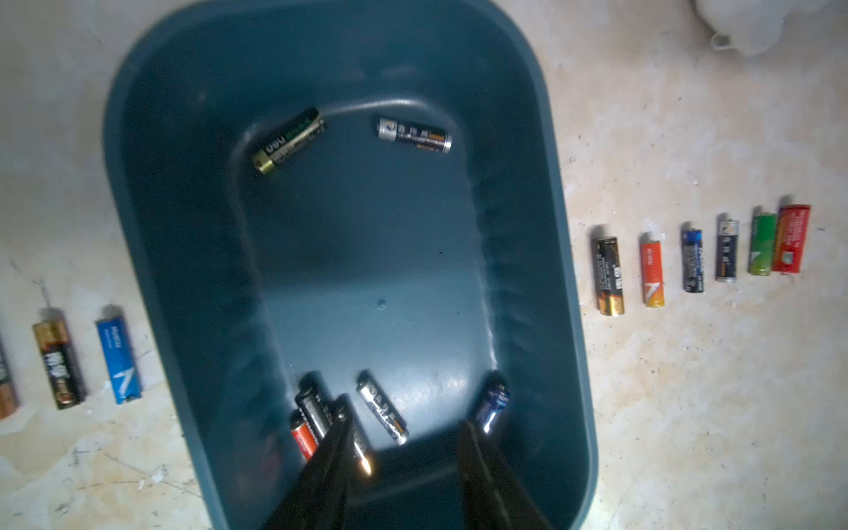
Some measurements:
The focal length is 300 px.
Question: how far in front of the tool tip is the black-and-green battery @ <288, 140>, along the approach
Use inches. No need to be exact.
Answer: 4 in along the approach axis.

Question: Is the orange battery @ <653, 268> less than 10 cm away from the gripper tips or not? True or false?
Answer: false

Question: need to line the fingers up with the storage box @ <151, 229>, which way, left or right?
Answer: Left, I think.

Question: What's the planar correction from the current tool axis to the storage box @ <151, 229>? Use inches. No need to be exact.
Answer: Go 4 in left and 2 in up.

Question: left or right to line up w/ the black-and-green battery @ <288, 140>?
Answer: Left, I think.

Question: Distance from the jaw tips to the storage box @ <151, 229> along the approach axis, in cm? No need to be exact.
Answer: 4 cm ahead.

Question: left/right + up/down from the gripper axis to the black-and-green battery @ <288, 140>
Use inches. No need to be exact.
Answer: Shift 3 in left and 3 in up.

